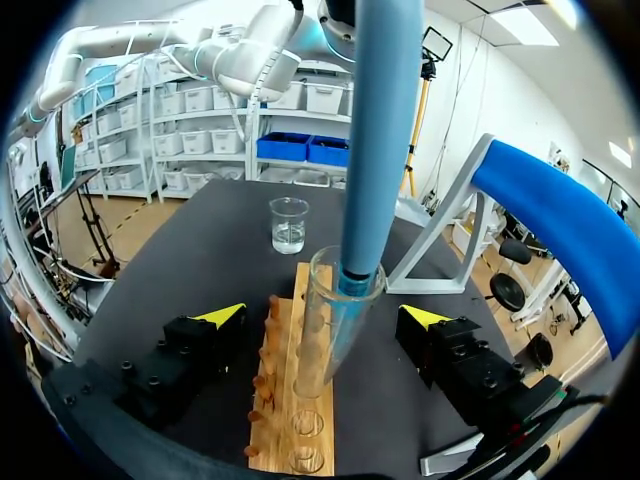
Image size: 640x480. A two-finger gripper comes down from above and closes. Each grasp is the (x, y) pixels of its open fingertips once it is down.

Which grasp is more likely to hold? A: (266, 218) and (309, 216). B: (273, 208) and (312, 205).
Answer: A

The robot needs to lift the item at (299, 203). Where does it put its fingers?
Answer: [[263, 220], [313, 222]]

